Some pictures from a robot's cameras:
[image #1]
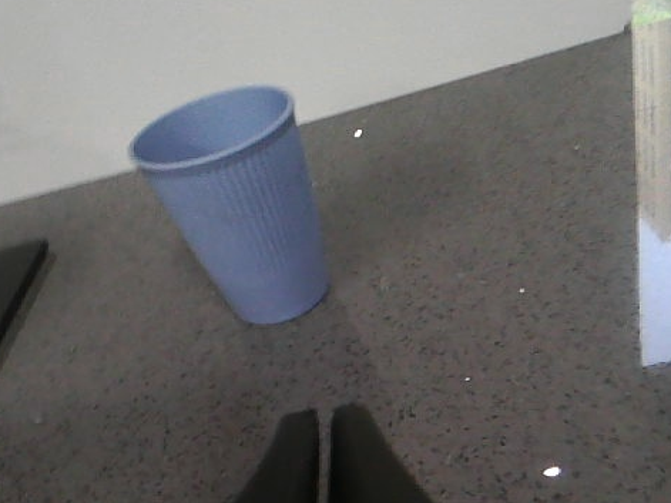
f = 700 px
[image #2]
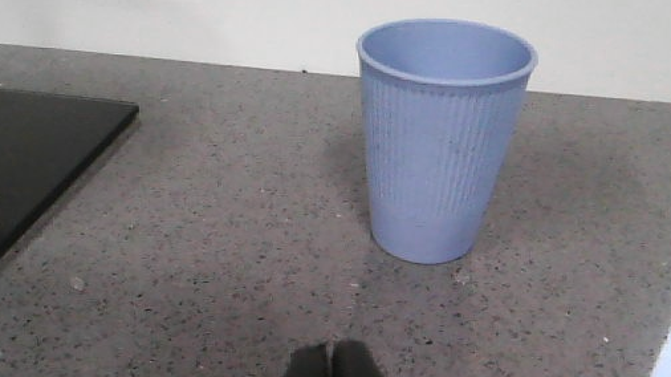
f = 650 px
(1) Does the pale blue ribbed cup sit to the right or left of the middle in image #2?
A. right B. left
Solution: A
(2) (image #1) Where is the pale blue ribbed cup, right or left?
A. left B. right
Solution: A
